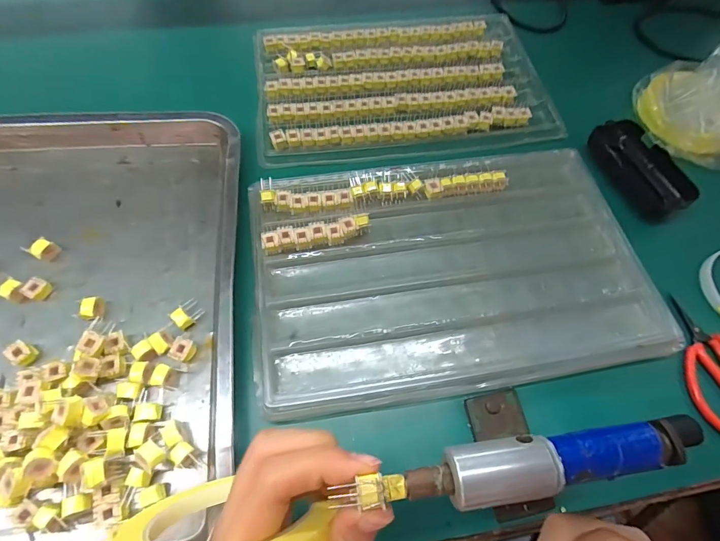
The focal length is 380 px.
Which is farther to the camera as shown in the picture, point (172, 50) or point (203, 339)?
point (172, 50)

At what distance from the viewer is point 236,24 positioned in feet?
1.87

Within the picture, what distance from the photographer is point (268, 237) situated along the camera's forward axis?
0.32 m

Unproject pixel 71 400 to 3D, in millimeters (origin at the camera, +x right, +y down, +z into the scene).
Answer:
(-189, 85, 249)

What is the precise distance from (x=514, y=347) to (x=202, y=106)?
59.2cm

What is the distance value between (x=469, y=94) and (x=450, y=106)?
24 mm

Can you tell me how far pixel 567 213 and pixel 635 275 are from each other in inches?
3.09

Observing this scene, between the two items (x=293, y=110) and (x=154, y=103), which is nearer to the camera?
(x=293, y=110)

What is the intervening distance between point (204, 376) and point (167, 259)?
115 mm

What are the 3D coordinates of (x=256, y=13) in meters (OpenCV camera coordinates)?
(-0.154, -0.383, 0.568)

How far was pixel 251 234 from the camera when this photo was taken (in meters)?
0.33

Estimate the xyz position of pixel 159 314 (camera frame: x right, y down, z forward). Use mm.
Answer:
(-165, 36, 313)

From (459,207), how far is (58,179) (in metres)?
0.38

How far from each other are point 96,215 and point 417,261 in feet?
0.98

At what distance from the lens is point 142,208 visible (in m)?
0.36

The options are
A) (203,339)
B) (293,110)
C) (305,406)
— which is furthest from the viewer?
(293,110)

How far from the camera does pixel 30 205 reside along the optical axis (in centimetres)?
35.0

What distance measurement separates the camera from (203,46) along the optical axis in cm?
58.1

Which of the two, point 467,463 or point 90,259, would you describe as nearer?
point 467,463

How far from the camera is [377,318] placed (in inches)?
12.02

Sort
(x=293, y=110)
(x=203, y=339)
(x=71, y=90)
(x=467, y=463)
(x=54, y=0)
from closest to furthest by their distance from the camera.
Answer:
(x=467, y=463) < (x=203, y=339) < (x=293, y=110) < (x=54, y=0) < (x=71, y=90)

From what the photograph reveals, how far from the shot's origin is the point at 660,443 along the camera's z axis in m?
0.17

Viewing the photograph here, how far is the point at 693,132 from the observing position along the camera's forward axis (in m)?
0.37
